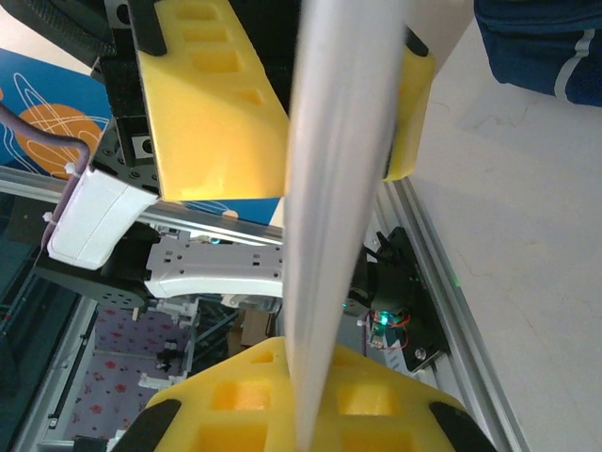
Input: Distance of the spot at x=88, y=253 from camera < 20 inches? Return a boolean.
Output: True
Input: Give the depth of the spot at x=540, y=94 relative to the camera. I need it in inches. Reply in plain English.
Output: From the viewpoint of this photo, the spot at x=540, y=94 is 14.5 inches away.
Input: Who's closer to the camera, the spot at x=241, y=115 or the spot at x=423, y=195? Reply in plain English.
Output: Comparing how far the spot at x=241, y=115 and the spot at x=423, y=195 are from the camera, the nearer is the spot at x=241, y=115.
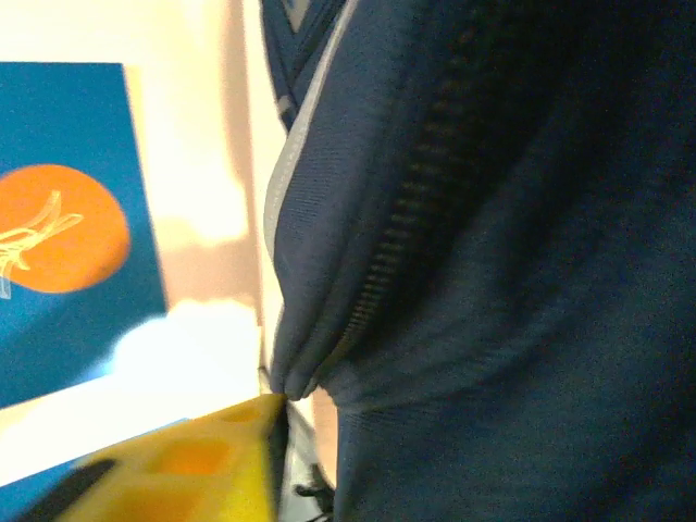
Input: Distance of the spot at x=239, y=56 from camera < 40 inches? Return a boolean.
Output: True
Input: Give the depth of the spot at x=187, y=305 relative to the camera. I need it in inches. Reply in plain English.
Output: From the viewpoint of this photo, the spot at x=187, y=305 is 25.2 inches away.
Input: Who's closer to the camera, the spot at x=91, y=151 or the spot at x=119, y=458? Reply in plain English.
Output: Comparing how far the spot at x=91, y=151 and the spot at x=119, y=458 are from the camera, the nearer is the spot at x=119, y=458.
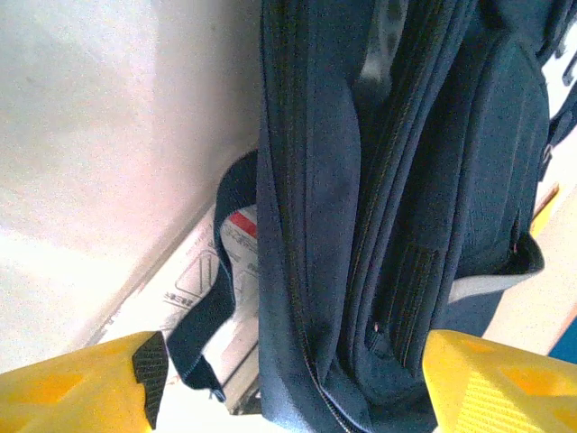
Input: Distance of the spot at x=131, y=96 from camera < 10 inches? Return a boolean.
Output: True
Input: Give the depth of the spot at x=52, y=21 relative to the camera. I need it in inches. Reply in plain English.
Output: From the viewpoint of this photo, the spot at x=52, y=21 is 4.1 inches away.
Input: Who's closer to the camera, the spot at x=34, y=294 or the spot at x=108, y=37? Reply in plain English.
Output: Comparing how far the spot at x=34, y=294 and the spot at x=108, y=37 are from the camera, the nearer is the spot at x=108, y=37.
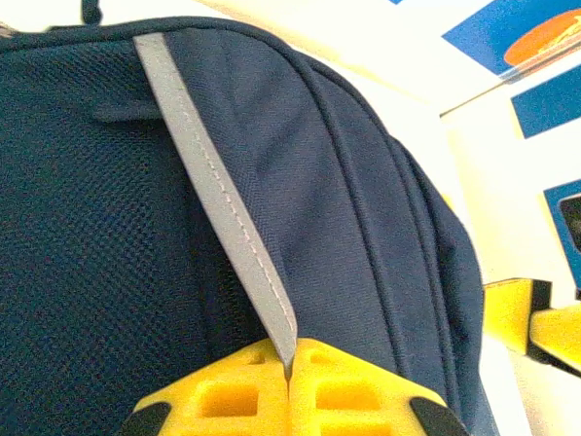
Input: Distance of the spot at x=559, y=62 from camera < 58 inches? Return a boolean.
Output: True
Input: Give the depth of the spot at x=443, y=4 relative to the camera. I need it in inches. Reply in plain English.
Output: From the viewpoint of this photo, the spot at x=443, y=4 is 22.0 inches away.
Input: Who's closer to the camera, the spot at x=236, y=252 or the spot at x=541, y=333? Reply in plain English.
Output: Comparing how far the spot at x=236, y=252 and the spot at x=541, y=333 are from the camera, the nearer is the spot at x=236, y=252.
